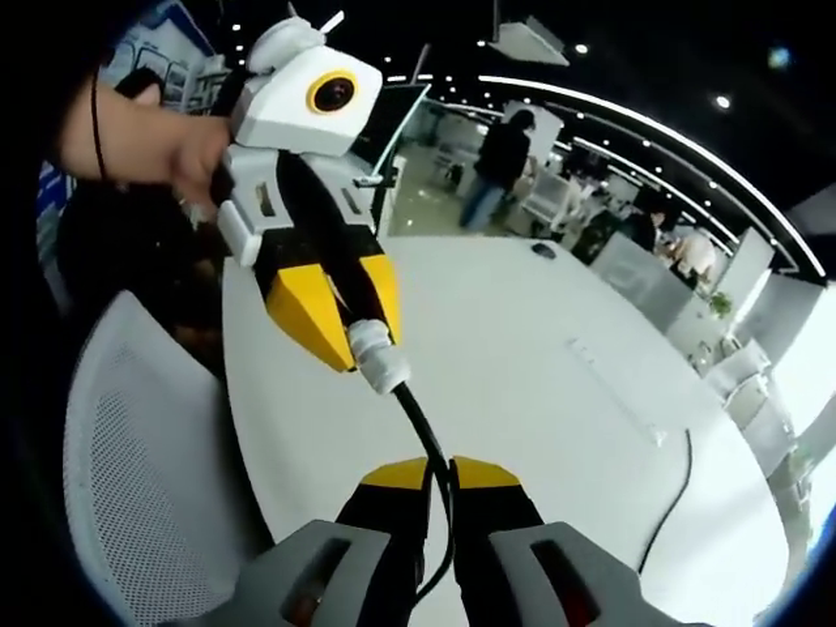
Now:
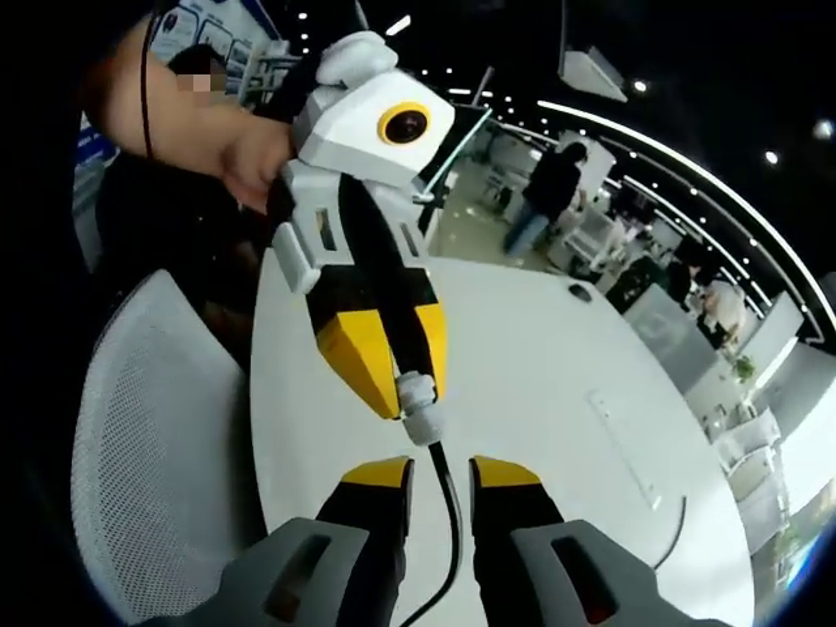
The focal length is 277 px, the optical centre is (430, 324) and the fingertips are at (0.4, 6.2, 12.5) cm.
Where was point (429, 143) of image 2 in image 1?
[359, 107]
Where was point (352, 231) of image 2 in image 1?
[290, 198]
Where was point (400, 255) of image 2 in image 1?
[341, 214]
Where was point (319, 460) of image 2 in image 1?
[309, 453]
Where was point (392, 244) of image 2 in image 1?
[332, 205]
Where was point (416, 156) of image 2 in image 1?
[348, 122]
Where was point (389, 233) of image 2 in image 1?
[329, 195]
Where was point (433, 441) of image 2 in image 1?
[396, 383]
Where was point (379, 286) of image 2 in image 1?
[320, 242]
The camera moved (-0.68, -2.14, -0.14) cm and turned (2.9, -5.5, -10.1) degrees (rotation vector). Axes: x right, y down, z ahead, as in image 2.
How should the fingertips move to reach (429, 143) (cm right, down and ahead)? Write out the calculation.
In image 1: (359, 107)
Lens distortion: too large to triangulate
Estimated depth: about 13.2 cm
Right of the camera: about -0.1 cm
Down from the camera: about -10.3 cm
From the fingertips = (right, down, depth) - fingertips = (-0.1, -10.3, 13.2) - (0.4, 6.2, 12.5) = (-0.5, -16.5, 0.7) cm
Between the fingers? no
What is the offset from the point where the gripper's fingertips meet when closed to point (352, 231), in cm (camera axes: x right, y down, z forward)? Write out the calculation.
In image 1: (290, 198)
Lens distortion: too large to triangulate
Estimated depth: about 14.7 cm
Right of the camera: about -4.5 cm
Down from the camera: about -5.3 cm
From the fingertips = (right, down, depth) - fingertips = (-4.5, -5.3, 14.7) - (0.4, 6.2, 12.5) = (-4.9, -11.5, 2.2) cm
Between the fingers? no
